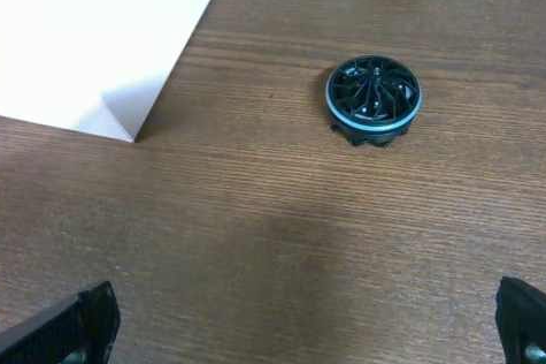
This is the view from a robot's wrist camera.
Question: Taking max over x of the image's centre point and the black round wheel, which would be picked, the centre or the object?
Answer: The object

Question: If the wrist turned the camera toward the black round wheel, would it be turning right or left?
Answer: Right

